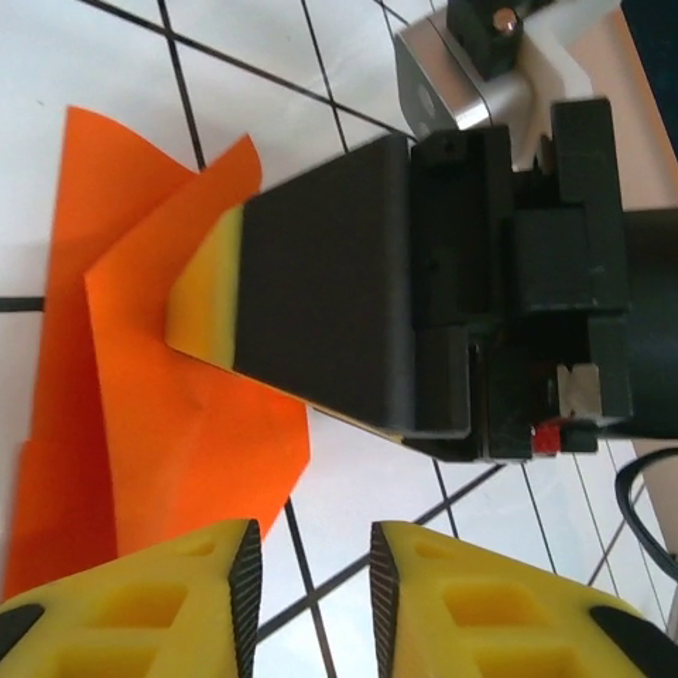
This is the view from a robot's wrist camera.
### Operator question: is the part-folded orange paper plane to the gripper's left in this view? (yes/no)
Yes

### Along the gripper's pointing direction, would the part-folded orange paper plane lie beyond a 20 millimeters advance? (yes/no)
Yes

